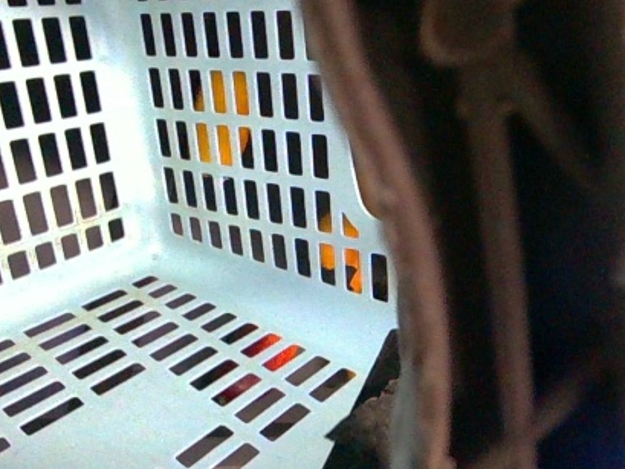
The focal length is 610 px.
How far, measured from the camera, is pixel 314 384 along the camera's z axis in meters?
0.268

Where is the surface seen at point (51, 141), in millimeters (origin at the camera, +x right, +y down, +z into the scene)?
(-128, -46, 312)

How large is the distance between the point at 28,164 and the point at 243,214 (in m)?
0.107

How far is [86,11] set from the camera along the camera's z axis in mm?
296

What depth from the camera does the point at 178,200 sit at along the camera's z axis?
0.343 m

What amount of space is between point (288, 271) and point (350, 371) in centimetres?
6.6

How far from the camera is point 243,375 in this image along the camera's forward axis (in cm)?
27.7

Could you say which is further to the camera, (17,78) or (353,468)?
(17,78)

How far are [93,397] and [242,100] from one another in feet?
0.494

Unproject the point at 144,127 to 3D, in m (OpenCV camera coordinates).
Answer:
(-0.087, -0.056, 0.328)

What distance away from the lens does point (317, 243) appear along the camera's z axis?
310 millimetres

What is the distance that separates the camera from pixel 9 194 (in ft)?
1.017

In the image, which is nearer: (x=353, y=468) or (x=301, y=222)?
(x=353, y=468)

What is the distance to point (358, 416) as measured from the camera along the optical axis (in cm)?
9.1

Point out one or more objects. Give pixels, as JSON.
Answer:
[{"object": "blurred brown handle", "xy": [498, 231]}]

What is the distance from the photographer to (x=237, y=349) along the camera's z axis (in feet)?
0.949

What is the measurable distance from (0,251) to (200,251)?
0.097 m
